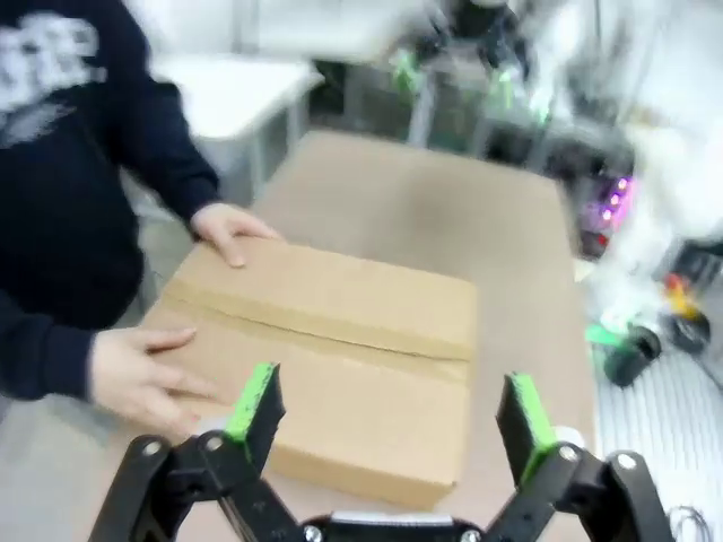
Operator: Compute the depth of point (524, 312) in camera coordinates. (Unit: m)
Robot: 0.586 metres
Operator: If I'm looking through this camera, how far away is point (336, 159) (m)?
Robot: 0.852 metres
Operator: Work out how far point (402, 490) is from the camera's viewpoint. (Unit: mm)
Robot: 342 millimetres
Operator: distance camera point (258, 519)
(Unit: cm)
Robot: 7.2 centimetres
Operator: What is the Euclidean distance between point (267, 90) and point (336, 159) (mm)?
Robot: 475 millimetres
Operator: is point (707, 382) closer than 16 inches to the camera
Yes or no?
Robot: no
